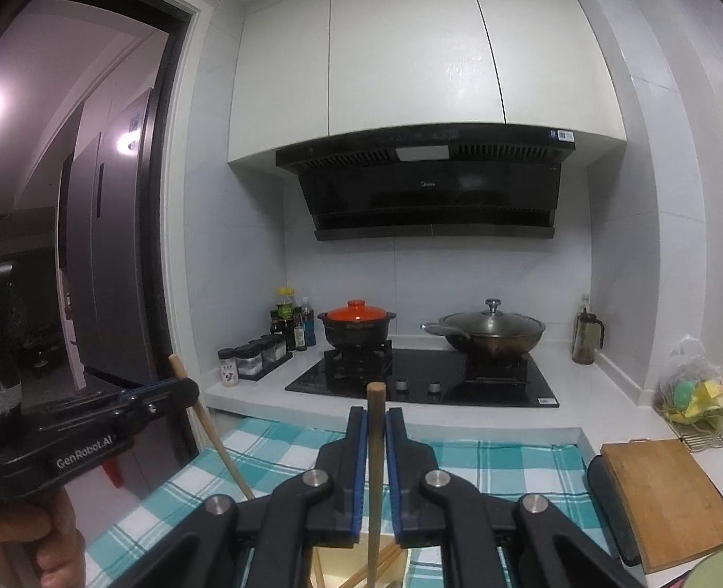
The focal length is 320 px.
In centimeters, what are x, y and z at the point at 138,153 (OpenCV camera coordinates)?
(-72.6, -48.5, 76.9)

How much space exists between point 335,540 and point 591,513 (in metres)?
0.58

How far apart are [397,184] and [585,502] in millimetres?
1009

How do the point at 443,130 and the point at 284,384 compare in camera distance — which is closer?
the point at 443,130

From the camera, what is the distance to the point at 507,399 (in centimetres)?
71.2

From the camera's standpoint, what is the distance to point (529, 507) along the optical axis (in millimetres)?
56

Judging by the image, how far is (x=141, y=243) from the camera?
2.477ft

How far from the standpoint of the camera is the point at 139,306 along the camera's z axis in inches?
32.68

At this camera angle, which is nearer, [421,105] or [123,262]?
[421,105]

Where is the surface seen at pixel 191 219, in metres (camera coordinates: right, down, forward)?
(-0.501, -0.232, 0.826)

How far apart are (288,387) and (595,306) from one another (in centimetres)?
109.6

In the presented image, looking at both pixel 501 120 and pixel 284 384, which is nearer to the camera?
pixel 501 120

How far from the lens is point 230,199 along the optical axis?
3.255 ft

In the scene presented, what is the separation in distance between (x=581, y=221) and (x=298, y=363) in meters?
1.19

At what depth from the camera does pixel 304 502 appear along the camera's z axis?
0.213ft

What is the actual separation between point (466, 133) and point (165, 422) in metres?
1.29

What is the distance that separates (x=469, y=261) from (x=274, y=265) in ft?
2.52

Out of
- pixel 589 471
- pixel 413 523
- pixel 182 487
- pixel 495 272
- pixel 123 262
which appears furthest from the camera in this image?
pixel 495 272

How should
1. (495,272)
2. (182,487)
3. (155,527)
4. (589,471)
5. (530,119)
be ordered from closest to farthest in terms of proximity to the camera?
(155,527) → (589,471) → (182,487) → (530,119) → (495,272)

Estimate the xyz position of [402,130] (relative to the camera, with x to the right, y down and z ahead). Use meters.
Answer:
(0.107, -0.461, 0.794)

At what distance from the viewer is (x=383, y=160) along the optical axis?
95.1 centimetres

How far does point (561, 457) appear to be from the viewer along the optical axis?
51.4 cm

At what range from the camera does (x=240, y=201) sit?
1.04 metres
